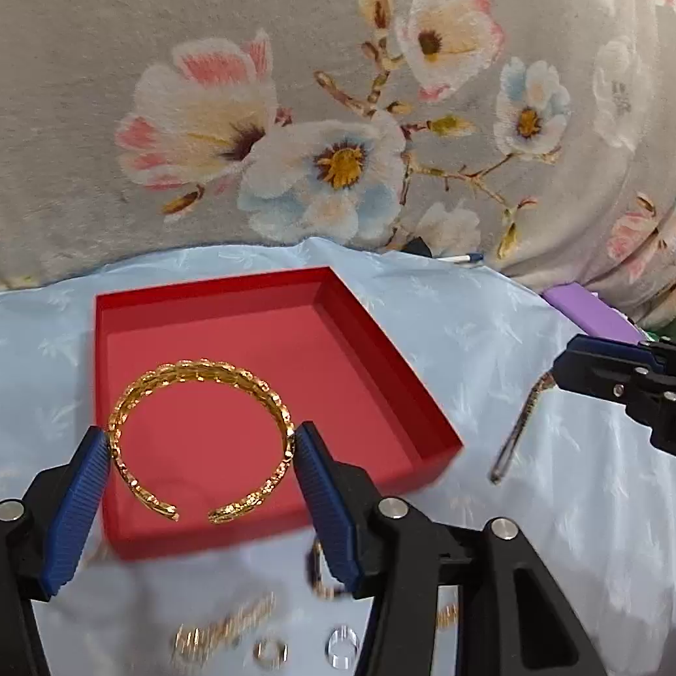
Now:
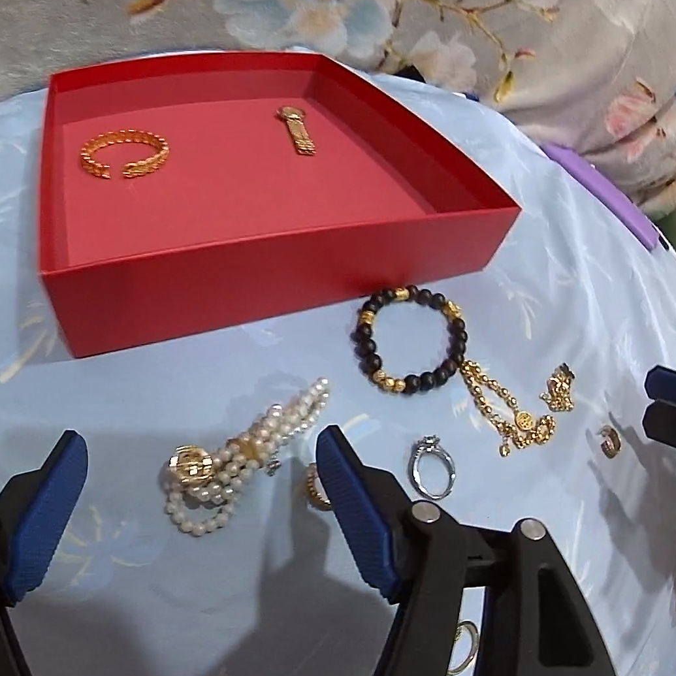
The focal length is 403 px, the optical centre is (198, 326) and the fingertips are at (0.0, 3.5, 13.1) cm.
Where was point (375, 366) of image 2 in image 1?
[316, 579]
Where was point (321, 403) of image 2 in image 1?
[271, 608]
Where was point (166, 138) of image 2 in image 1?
[197, 372]
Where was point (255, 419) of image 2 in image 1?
[228, 613]
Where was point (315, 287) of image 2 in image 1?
[293, 517]
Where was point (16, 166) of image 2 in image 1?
[69, 380]
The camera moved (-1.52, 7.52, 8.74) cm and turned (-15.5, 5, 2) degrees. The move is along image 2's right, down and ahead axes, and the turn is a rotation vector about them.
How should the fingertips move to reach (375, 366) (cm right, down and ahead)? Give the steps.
In image 1: (316, 579)
Lens distortion: too large to triangulate
Estimated depth ≈ 15.1 cm
Right of the camera ≈ 7.2 cm
Down from the camera ≈ 1.6 cm
From the fingertips = (right, down, depth) − fingertips = (7.2, 1.6, 15.1) − (0.0, 3.5, 13.1) = (7.2, -1.9, 2.0) cm
Between the fingers? no
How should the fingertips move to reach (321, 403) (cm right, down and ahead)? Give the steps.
In image 1: (271, 608)
Lens distortion: too large to triangulate
Estimated depth ≈ 13.7 cm
Right of the camera ≈ 4.4 cm
Down from the camera ≈ 2.8 cm
From the fingertips = (right, down, depth) − fingertips = (4.4, 2.8, 13.7) − (0.0, 3.5, 13.1) = (4.4, -0.7, 0.6) cm
Between the fingers? maybe
